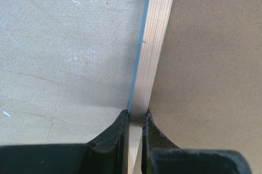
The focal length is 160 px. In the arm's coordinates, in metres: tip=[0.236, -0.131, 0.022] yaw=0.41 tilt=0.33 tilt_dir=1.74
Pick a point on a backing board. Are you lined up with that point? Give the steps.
Backing board: at (225, 72)
Going straight down, the gripper lands at: (137, 108)
Offset right in the image ≈ 0.082 m
Offset up in the image ≈ 0.038 m
Image right, in the arm's axes = (cos(yaw), sin(yaw)) = (cos(0.41), sin(0.41)) = (0.917, 0.399)
Image up, in the arm's axes = (-sin(yaw), cos(yaw)) = (-0.399, 0.917)
Move = offset right × image right + offset up × image up = 0.082 × (0.917, 0.399) + 0.038 × (-0.399, 0.917) = (0.060, 0.068) m
New position = tip + move = (0.236, -0.131) + (0.060, 0.068) = (0.296, -0.063) m
Distance to move = √(0.060² + 0.068²) = 0.091 m
Lined up (within 0.02 m)? 0.091 ≥ 0.02, so no
